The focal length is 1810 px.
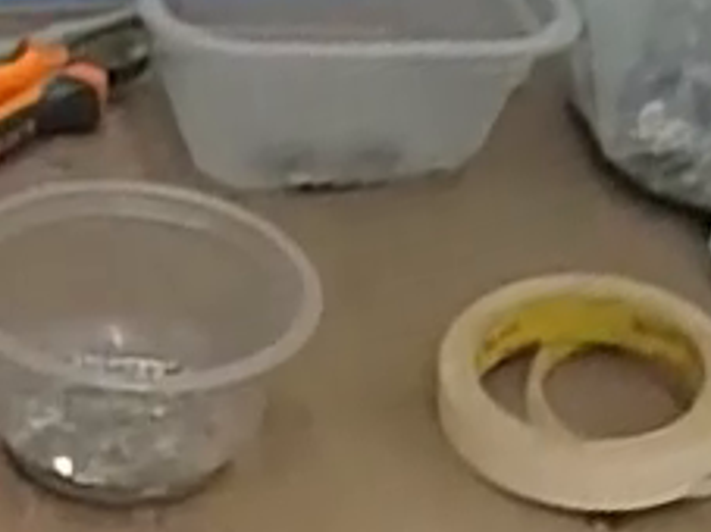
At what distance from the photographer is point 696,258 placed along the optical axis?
73.2 cm

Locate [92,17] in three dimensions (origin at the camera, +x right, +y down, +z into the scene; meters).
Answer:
(-0.116, -0.110, 0.795)

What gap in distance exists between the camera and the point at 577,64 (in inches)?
30.82

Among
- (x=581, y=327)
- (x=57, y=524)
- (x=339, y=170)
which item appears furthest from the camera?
(x=339, y=170)

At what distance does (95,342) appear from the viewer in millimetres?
596

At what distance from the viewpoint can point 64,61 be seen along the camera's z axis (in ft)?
2.42

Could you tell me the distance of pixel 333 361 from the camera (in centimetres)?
62.0

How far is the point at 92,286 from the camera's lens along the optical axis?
0.60 metres

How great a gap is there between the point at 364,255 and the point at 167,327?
94 millimetres

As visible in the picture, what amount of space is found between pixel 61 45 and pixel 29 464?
258 mm

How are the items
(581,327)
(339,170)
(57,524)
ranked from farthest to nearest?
(339,170) > (581,327) > (57,524)

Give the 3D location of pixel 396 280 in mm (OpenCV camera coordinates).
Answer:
(15, 5, 658)

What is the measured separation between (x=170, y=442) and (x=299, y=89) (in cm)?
17.6

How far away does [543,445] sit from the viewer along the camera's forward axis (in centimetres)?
58.5

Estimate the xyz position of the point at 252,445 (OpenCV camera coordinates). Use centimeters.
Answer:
(-3.3, 5.8, 58.2)

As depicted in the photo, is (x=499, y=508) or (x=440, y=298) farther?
(x=440, y=298)

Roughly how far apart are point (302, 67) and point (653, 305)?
0.16 meters

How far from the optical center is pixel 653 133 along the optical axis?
0.74 m

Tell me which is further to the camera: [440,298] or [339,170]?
[339,170]

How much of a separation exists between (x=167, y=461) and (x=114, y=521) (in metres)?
0.03

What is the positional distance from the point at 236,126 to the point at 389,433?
0.540ft

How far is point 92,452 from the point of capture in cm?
56.2

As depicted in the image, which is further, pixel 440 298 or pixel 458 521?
pixel 440 298
